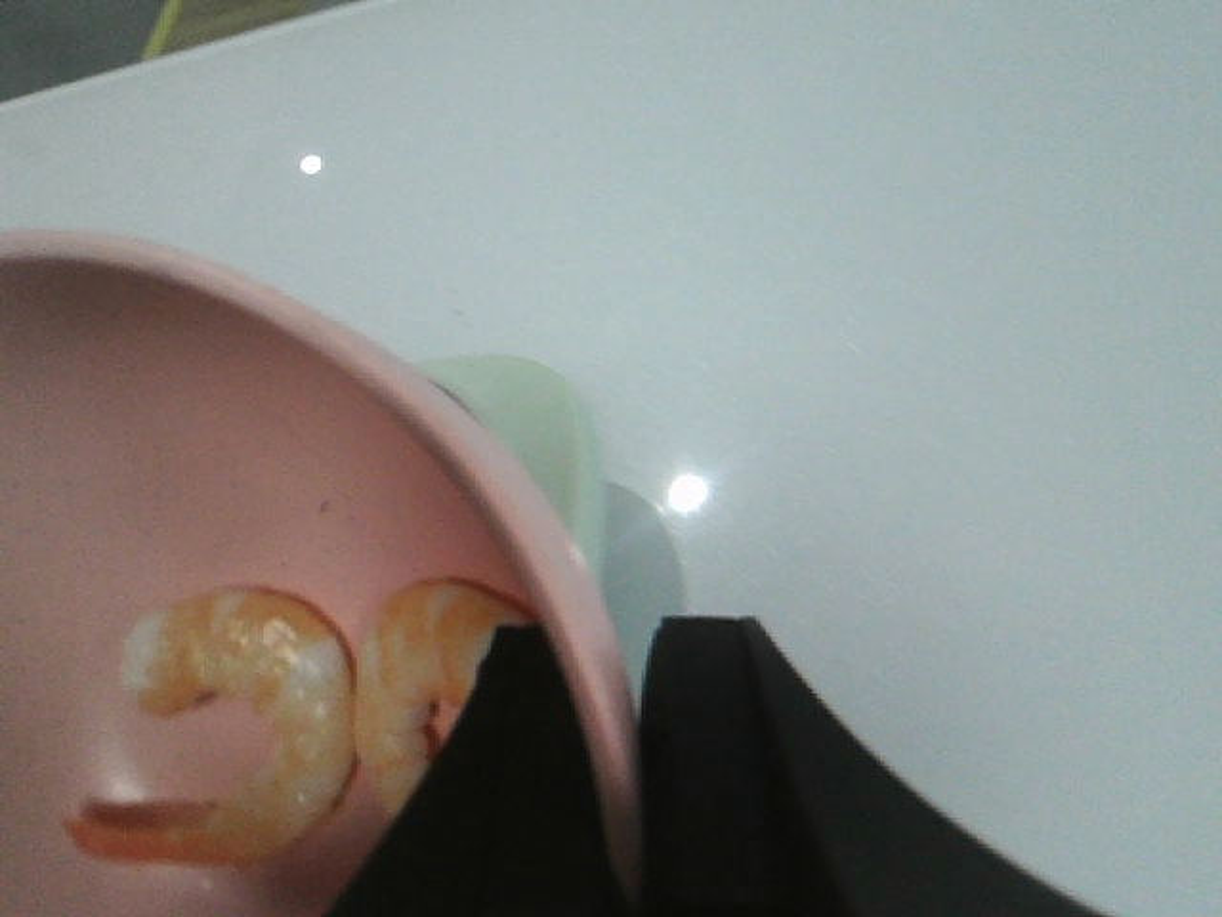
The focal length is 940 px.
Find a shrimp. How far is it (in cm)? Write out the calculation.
Location: (430, 640)
Edges: (359, 756), (474, 587)
Apparent span = √((474 − 359)² + (756 − 587)²) = 204 px
Physical span ≈ 3.3 cm
Distance = focal length × physical span ÷ apparent span = 940 × 3.3 ÷ 204 = 15.2 cm
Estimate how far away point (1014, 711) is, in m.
0.293
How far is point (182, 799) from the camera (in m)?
0.153
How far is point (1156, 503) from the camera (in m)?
0.309
